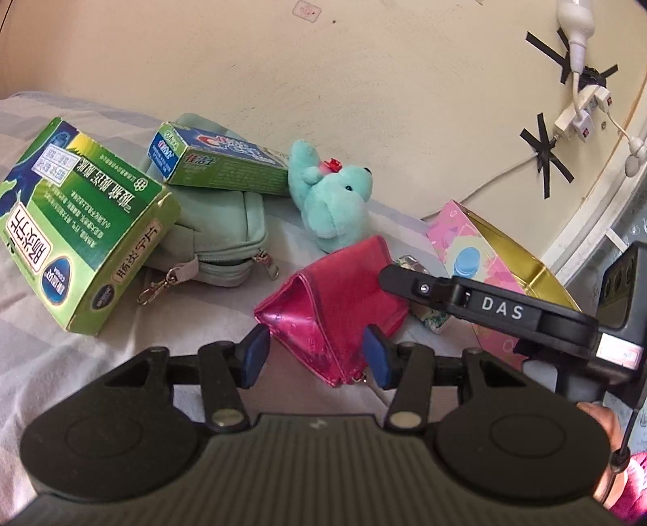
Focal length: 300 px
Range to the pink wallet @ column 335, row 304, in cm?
15.1 cm

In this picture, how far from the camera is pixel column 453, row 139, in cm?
42.5 cm

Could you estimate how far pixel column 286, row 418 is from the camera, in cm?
6.1 cm

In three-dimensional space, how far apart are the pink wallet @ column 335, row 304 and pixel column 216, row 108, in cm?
34.6 cm

